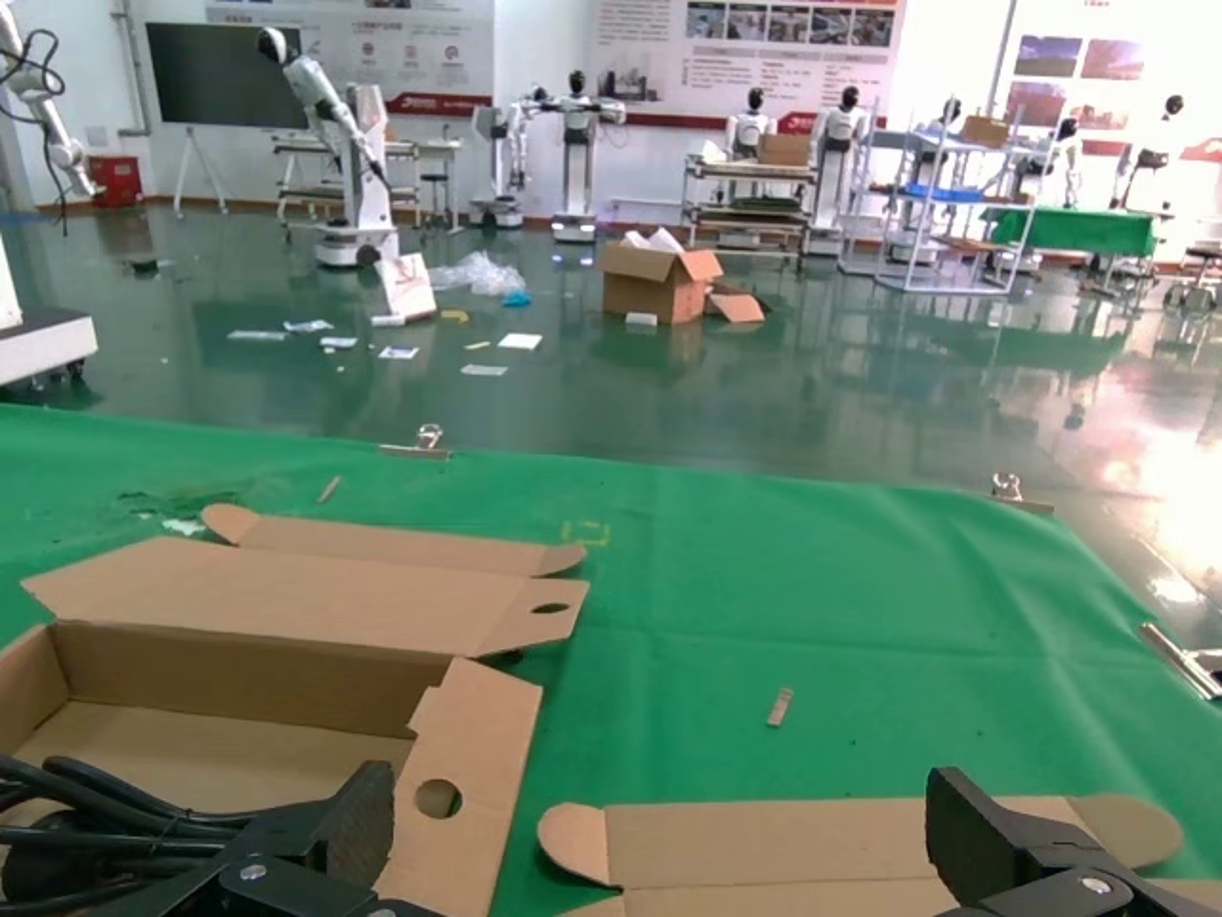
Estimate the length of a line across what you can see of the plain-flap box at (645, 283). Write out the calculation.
Physical span ≈ 55.6 cm
Edge pixels: (604, 281), (705, 288)
Span in pixels = √((705 - 604)² + (288 - 281)²) = 101 px
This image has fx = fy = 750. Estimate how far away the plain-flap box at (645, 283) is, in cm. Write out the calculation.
Distance from the camera = focal length · physical span / span in pixels = 750 · 55.6 / 101 = 412.9 cm
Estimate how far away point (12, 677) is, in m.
0.377
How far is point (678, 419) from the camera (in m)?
2.919
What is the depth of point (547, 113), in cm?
549.3
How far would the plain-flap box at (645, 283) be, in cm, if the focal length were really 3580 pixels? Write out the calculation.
Distance from the camera = focal length · physical span / span in pixels = 3580 · 55.6 / 101 = 1970.8 cm
